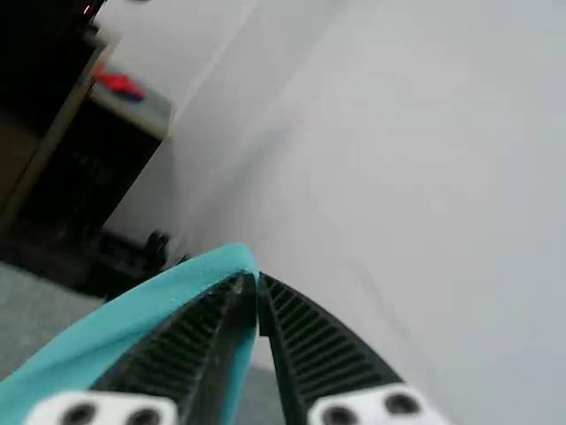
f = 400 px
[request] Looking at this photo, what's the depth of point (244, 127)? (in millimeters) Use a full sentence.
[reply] In camera coordinates, point (244, 127) has a depth of 1180 millimeters.
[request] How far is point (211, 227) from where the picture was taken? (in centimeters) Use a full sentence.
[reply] Point (211, 227) is at a depth of 112.8 centimeters.
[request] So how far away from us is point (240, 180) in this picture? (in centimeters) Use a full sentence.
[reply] Looking through the camera, point (240, 180) is about 108.9 centimeters away.
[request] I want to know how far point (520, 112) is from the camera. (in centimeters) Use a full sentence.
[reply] In camera coordinates, point (520, 112) has a depth of 54.7 centimeters.
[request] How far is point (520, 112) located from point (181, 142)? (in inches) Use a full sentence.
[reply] Between point (520, 112) and point (181, 142), the distance is 43.1 inches.
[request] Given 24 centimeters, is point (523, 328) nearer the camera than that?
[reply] no
